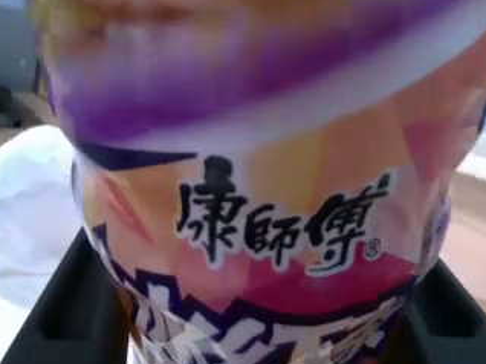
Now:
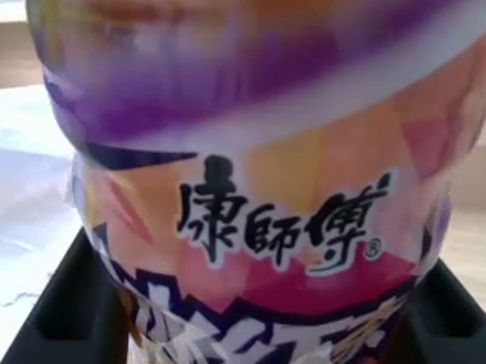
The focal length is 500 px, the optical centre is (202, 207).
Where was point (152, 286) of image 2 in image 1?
on the gripper
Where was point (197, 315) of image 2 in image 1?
on the gripper
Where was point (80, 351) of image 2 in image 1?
on the gripper
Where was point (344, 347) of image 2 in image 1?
on the gripper
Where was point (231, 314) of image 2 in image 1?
on the gripper
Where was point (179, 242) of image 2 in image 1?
on the gripper
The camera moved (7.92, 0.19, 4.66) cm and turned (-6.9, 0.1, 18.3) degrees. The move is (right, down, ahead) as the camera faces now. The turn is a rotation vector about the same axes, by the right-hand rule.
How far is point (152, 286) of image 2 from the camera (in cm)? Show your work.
Match in image 1: it moves with the camera, so can't triangulate
Depth by eye ≈ 7.5 cm
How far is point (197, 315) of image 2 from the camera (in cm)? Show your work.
Match in image 1: it moves with the camera, so can't triangulate
Depth by eye ≈ 7.4 cm
